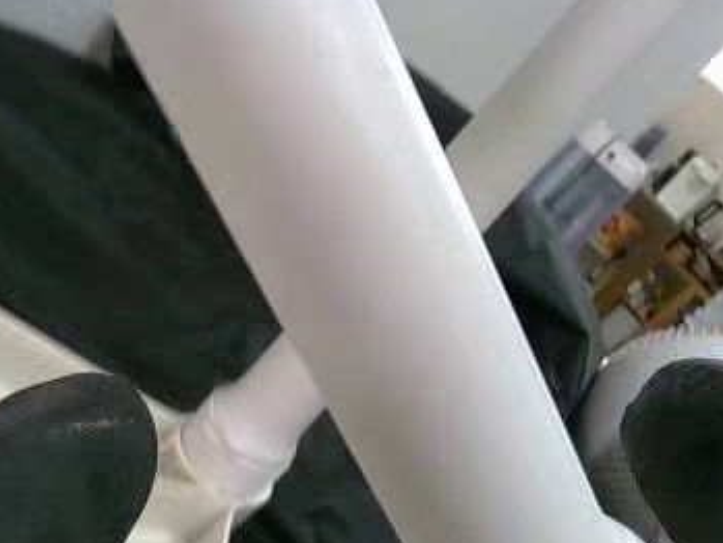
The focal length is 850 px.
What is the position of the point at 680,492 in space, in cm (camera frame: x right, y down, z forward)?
(3.5, 2.4, 9.2)

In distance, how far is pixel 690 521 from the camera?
91 mm

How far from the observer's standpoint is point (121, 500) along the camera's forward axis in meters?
0.088

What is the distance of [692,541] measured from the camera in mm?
91

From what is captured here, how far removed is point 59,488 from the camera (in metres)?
0.073

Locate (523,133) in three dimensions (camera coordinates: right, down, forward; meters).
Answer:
(0.062, -0.052, 0.332)

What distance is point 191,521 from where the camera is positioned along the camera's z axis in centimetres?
38.1

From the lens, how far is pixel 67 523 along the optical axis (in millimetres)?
73

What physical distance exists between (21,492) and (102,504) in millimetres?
15

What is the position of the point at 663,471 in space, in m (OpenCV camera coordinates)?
(0.034, 0.023, 0.096)

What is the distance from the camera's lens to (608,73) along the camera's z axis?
1.069ft

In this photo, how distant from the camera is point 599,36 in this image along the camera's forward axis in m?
0.321

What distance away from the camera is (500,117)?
335mm
